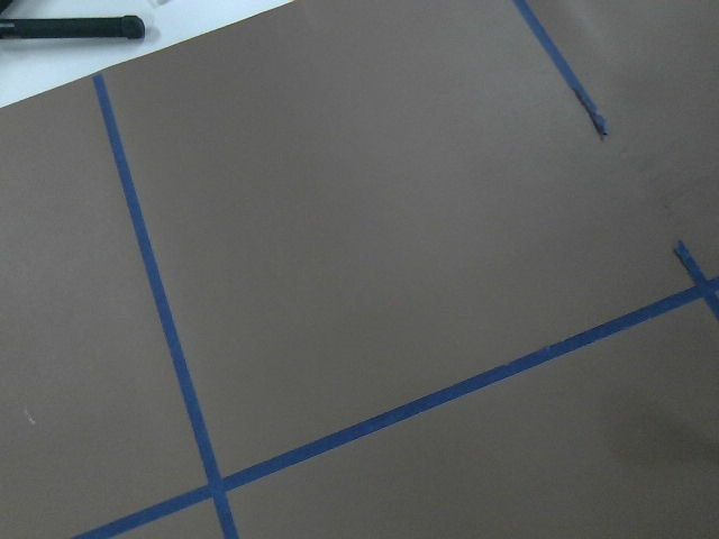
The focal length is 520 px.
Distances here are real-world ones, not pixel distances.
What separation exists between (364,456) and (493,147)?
0.28 metres

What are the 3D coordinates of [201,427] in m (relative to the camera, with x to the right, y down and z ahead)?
(-0.121, 0.118, 0.398)

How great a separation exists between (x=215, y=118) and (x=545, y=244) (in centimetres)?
31.0

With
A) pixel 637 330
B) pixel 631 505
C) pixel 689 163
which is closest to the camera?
pixel 631 505

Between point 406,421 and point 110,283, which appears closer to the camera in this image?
point 406,421

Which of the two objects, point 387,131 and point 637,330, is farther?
point 387,131

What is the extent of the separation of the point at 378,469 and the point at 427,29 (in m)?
0.39

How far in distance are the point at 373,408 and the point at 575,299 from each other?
0.18 meters

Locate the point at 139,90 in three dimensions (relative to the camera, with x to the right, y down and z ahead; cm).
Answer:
(-20.6, -17.1, 48.9)

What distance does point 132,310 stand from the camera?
0.43 m

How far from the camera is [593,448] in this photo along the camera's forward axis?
1.232 feet

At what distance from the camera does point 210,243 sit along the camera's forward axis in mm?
441

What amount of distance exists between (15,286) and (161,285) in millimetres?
128

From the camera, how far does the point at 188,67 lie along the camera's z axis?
0.49 metres

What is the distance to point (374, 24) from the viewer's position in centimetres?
49.5

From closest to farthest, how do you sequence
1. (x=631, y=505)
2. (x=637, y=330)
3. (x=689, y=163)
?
(x=631, y=505) < (x=637, y=330) < (x=689, y=163)

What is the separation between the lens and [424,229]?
433 millimetres

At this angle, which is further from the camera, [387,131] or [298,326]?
[387,131]

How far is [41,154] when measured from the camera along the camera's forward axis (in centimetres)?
47.6

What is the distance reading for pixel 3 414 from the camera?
41.0 centimetres

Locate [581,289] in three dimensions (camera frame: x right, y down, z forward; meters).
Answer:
(0.174, 0.013, 0.410)

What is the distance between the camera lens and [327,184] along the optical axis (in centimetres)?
45.0

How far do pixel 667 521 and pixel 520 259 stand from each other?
0.689 feet
